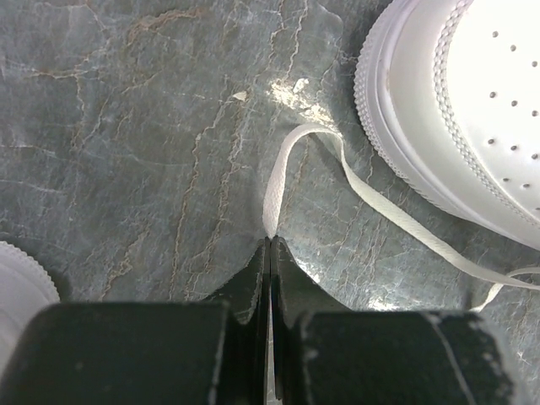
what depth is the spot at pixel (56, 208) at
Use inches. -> 5.3 in.
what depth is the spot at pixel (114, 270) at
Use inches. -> 5.8 in.
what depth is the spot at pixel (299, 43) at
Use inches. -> 5.6 in.
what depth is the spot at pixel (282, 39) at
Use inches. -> 5.5 in.
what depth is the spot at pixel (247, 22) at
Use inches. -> 5.3 in.
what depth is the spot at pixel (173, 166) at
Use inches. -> 5.6 in.
